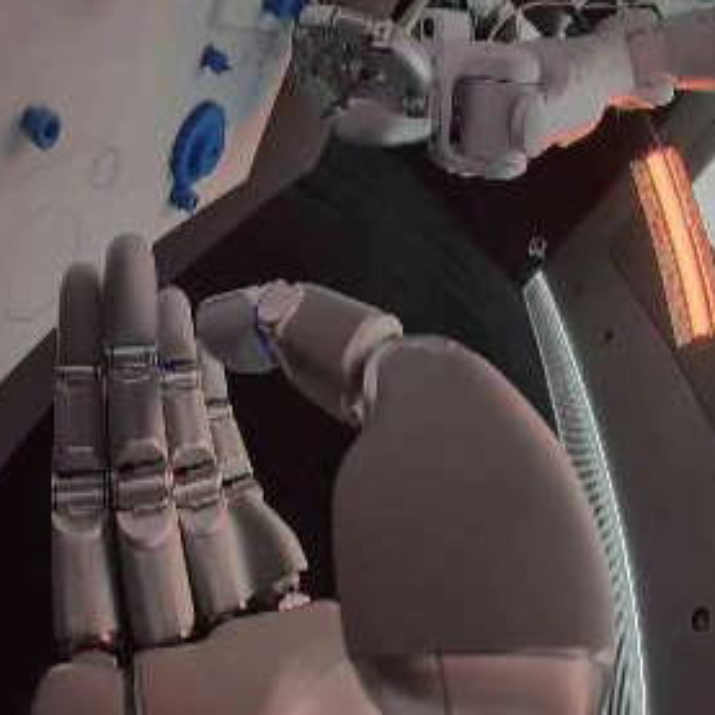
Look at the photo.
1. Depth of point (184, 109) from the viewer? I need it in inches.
Close to 8.6 inches.
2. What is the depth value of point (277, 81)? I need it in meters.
Its depth is about 0.346 meters.
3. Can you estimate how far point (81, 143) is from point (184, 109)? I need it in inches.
I get 3.8 inches.
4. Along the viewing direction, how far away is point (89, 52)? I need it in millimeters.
The camera is 112 millimeters from point (89, 52).
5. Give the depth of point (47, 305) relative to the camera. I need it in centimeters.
Around 17.2 centimeters.
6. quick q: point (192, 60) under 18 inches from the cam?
yes
